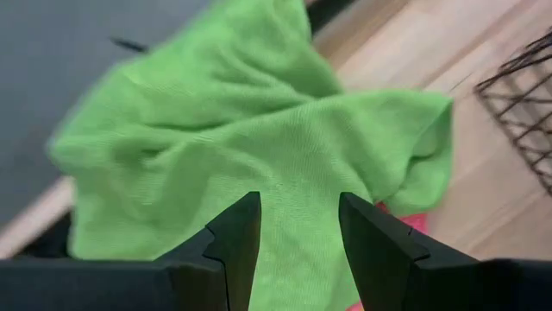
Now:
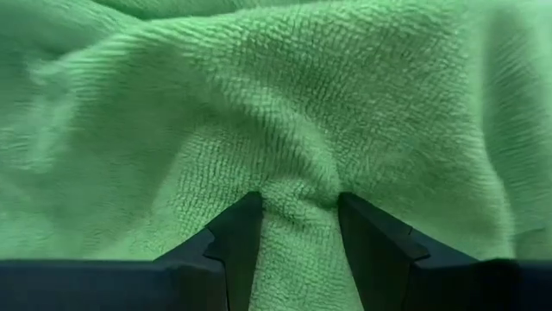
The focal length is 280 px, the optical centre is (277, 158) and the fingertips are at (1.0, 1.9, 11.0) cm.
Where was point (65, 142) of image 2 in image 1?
[160, 191]
